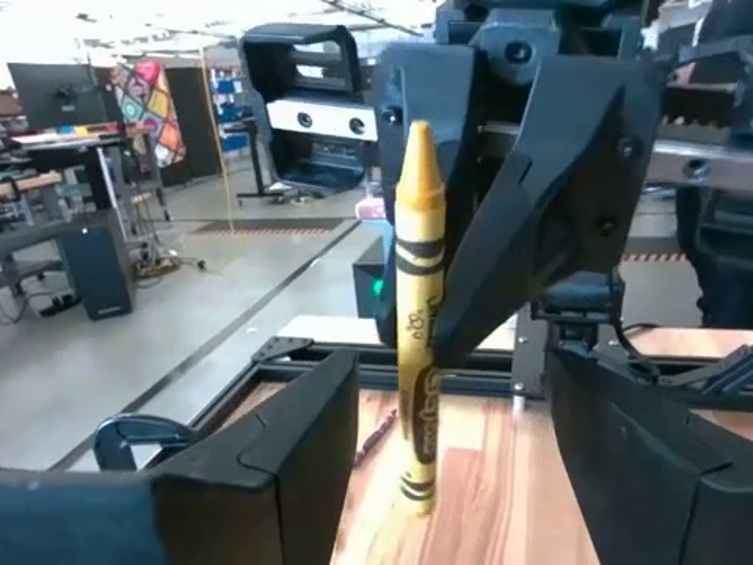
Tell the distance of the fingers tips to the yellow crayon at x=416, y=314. That's about 2.4 cm.
